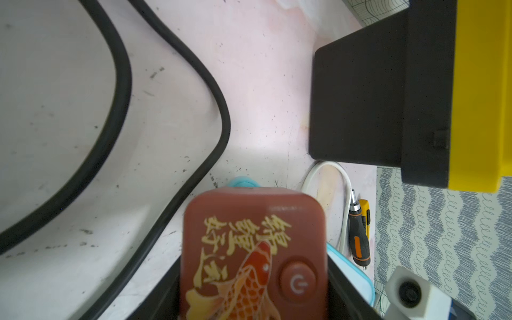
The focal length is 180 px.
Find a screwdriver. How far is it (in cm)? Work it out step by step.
Position in the image: (358, 238)
Endpoints: (351, 189), (362, 266)
Apparent size = √((362 - 351)² + (266 - 189)²) = 78 px
True size ≈ 15.1 cm
Depth = focal length × true size / apparent size = 180 × 15.1 / 78 = 34.8 cm
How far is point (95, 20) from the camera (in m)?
0.09
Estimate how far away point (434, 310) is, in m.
0.14
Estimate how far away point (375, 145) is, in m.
0.18
